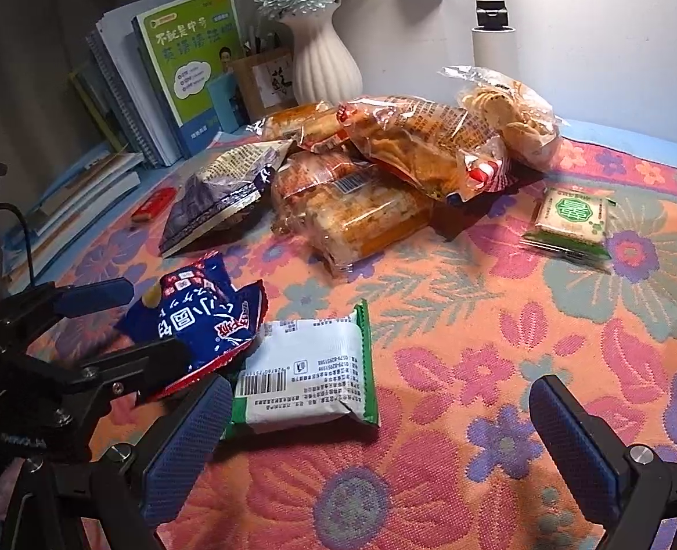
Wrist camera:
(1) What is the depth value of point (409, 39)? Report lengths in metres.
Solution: approx. 0.389 metres
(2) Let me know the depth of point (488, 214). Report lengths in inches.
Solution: approx. 8.9 inches
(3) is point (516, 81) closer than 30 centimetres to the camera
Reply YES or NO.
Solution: YES
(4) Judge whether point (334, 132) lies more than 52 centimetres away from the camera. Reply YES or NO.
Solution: NO
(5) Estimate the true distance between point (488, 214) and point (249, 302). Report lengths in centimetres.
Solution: approx. 16.6 centimetres
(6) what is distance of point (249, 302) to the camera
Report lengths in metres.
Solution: approx. 0.163 metres
